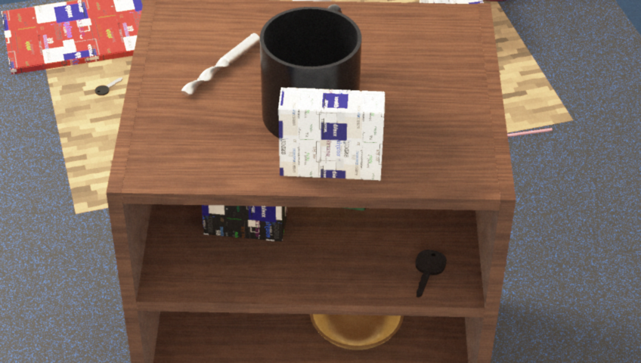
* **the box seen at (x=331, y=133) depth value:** 1.03 m.
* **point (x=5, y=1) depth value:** 3.31 m.
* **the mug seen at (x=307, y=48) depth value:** 1.12 m.
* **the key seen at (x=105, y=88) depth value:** 1.77 m.
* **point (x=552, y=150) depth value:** 1.70 m.
